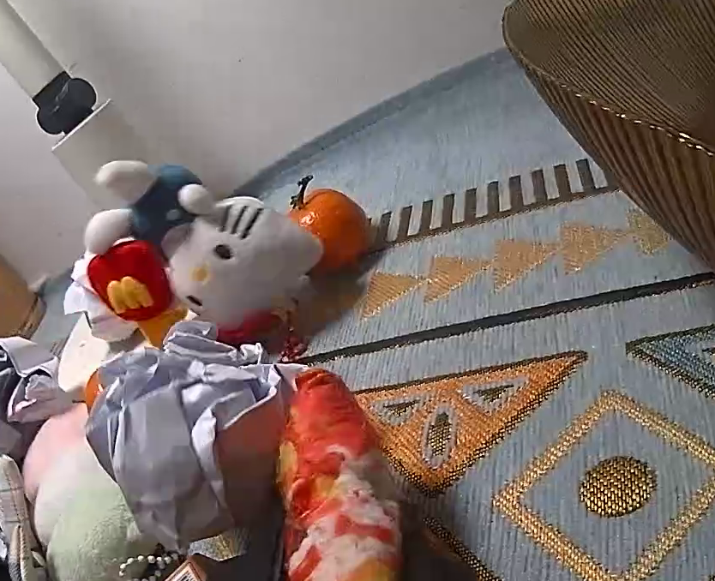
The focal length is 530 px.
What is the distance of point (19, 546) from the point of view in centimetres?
14.3

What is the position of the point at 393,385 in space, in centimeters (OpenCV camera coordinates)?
(1.2, 3.1, 17.2)

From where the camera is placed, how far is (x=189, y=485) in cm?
12.1

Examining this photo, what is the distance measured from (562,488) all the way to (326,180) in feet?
0.75

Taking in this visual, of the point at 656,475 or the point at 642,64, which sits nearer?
the point at 656,475

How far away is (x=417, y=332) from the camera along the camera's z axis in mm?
186

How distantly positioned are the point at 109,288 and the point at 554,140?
0.21m

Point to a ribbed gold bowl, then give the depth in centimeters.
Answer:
(711, 134), 17.8 centimeters

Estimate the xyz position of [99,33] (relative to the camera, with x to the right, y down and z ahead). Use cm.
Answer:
(-15.9, -17.1, 28.1)

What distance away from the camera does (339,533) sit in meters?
0.09

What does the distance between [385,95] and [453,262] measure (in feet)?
0.46

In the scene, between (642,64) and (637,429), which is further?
(642,64)

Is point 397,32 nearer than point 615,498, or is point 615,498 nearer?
point 615,498

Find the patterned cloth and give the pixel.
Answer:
[618,485]

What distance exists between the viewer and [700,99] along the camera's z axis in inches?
7.24

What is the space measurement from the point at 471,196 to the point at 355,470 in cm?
15.8

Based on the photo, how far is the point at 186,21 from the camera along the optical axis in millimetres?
276

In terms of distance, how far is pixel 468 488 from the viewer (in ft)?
0.43

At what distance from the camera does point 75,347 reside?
0.29 m
